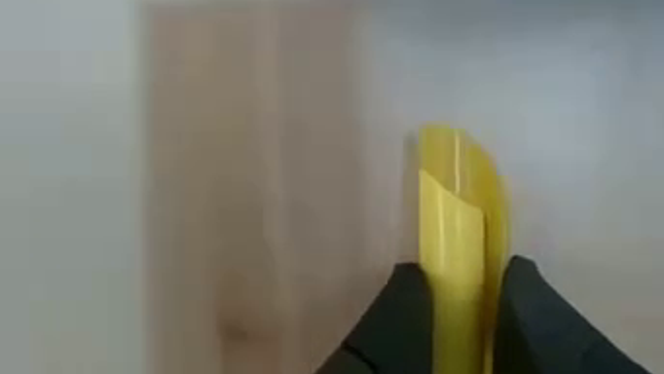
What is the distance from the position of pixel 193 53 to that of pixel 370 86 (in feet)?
0.10

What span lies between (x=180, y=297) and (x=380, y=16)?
0.06 meters

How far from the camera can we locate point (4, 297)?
0.11 meters

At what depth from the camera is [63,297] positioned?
10.8 centimetres

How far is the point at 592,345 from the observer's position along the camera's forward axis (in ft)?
0.24

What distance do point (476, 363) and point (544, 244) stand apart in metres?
0.04

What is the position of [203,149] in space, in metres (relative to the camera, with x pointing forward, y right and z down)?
(0.109, -0.022, -0.006)

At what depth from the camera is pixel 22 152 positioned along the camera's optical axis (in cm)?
10.8

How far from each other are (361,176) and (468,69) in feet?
0.09

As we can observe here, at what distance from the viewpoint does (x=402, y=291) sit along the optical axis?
91 millimetres

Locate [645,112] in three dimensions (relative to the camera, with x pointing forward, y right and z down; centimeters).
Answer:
(11.0, 5.7, -1.4)

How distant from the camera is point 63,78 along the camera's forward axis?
0.11 meters

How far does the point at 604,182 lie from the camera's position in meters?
0.11

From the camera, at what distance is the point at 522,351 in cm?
7.3

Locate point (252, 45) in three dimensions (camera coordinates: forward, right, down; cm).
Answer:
(10.9, -1.3, -2.4)

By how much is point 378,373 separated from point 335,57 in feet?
0.20

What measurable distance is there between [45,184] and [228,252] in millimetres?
32

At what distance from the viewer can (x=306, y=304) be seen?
0.11 metres
